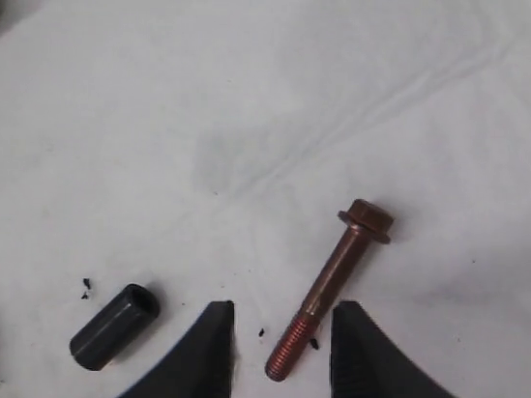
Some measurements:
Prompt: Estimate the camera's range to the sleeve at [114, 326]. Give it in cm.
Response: 18.1 centimeters

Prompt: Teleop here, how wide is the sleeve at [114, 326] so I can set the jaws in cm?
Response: 1.6 centimeters

